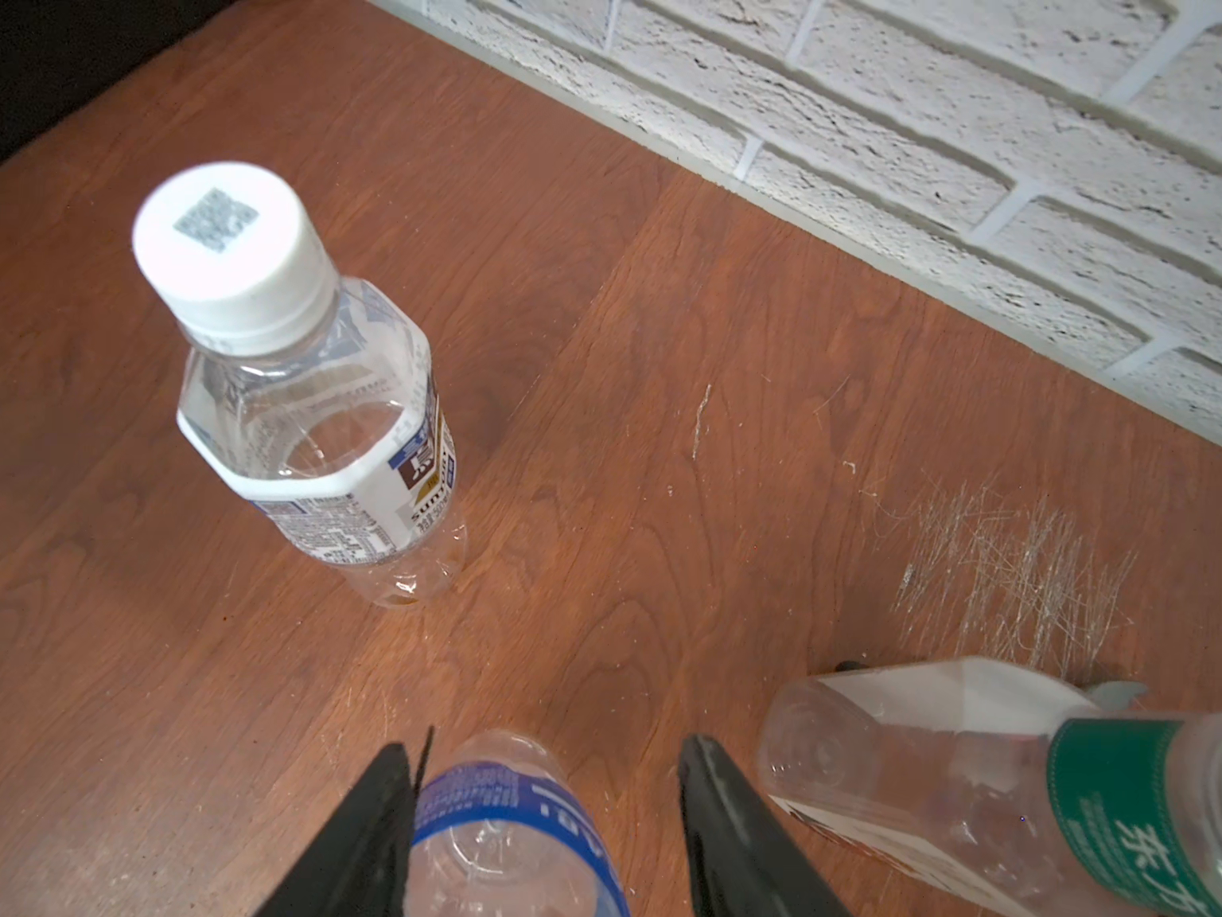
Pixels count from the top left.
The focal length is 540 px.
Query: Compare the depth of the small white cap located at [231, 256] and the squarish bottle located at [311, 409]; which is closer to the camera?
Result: I'd say the small white cap.
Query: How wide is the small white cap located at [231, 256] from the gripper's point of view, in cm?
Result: About 2.7cm, judging by the image.
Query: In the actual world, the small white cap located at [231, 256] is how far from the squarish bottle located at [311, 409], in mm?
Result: About 33mm.
